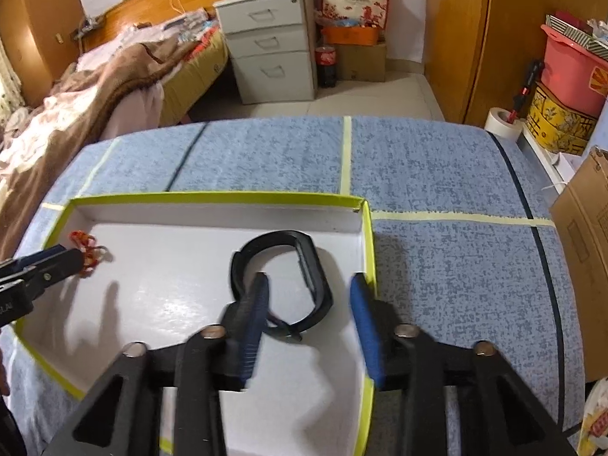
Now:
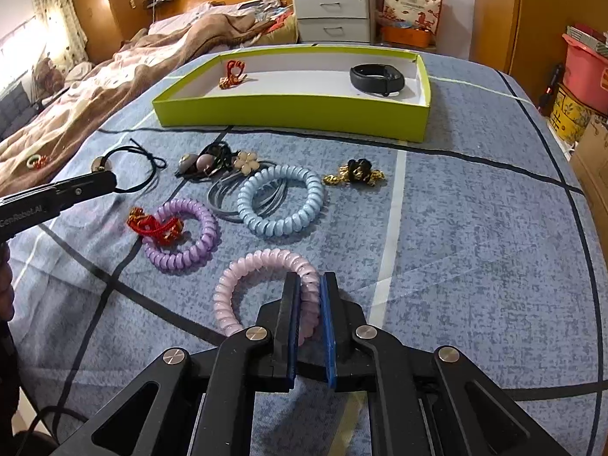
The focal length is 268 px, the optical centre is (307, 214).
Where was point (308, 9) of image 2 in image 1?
[235, 22]
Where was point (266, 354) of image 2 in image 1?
on the gripper
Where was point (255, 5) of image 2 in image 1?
[179, 24]
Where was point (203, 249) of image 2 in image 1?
out of view
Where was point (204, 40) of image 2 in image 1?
[109, 94]
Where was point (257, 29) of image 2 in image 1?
[178, 56]
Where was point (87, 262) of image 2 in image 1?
out of view
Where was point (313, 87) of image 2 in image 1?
[178, 299]
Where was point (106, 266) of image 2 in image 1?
out of view
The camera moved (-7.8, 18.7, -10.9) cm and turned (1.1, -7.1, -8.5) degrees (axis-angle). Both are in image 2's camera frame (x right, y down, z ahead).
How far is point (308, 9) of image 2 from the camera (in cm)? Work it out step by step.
In image 1: (235, 22)
Lens distortion: too large to triangulate
Depth ≈ 106.0 cm
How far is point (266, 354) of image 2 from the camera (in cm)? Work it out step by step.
In image 1: it moves with the camera, so can't triangulate
Depth ≈ 7.2 cm
